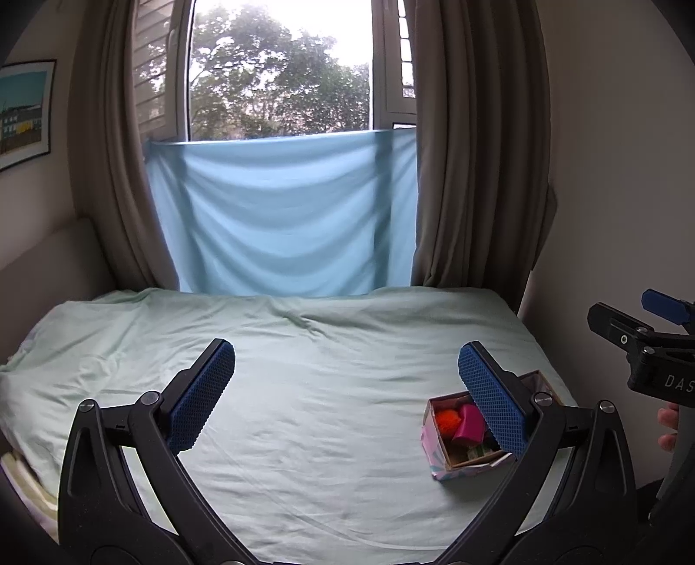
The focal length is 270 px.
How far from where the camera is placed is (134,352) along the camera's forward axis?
2.301 ft

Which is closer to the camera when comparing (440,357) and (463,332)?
(440,357)

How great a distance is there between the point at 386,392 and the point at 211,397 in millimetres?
636

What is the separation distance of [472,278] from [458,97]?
735mm

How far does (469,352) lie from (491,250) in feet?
3.574

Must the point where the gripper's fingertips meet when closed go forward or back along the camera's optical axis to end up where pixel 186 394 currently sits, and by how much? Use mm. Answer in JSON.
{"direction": "back", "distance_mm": 59}

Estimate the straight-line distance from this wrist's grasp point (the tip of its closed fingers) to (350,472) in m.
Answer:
0.510

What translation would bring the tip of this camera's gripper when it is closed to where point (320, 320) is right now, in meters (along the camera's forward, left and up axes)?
(0.750, 0.091, -0.145)

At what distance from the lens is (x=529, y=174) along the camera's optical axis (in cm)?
83.0

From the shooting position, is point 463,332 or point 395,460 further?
point 463,332

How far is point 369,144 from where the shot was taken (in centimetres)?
99.7

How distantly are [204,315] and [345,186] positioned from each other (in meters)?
0.769

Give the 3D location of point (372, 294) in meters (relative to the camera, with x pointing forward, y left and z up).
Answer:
(0.979, -0.092, -0.100)

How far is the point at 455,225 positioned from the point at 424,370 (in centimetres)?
51.3

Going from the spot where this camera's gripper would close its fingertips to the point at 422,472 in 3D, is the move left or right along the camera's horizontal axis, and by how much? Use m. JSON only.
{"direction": "right", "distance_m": 0.161}

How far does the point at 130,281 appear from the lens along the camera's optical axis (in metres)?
1.024

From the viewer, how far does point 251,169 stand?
3.377 ft

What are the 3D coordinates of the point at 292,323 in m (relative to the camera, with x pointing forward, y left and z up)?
(0.894, 0.188, -0.194)

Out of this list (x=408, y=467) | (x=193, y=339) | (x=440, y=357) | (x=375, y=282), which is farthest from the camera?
(x=375, y=282)

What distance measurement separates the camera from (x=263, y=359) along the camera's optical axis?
745mm

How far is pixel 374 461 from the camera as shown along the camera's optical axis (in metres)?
0.466

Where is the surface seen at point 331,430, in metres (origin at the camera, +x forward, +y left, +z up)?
(0.544, 0.038, -0.384)

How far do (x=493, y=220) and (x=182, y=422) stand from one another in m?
1.115

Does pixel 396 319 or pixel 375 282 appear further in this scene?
pixel 375 282

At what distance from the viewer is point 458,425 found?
1.511ft

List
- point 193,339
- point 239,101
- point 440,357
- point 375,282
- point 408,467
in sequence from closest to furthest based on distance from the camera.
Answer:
point 408,467, point 440,357, point 193,339, point 239,101, point 375,282

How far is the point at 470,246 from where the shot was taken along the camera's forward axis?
998mm
